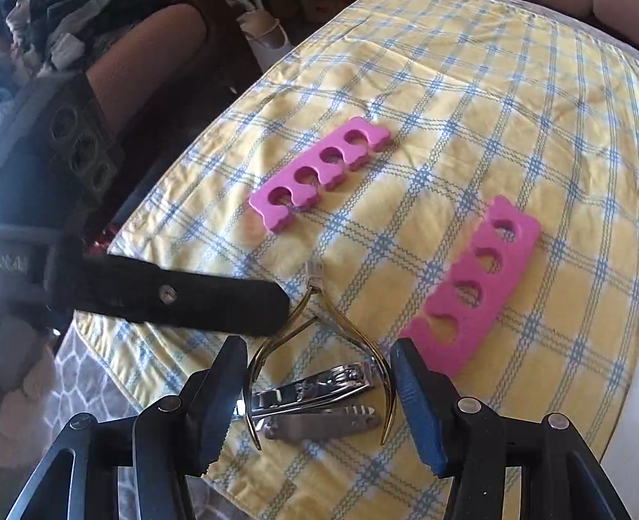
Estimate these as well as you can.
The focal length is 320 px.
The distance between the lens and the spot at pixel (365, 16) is 27 cm.
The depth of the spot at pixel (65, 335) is 20 cm.
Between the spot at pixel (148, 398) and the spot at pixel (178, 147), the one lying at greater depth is the spot at pixel (178, 147).
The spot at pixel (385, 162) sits 18 cm from the camera.
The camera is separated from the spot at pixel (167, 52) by 52 cm.
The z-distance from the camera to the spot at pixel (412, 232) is 16 cm.
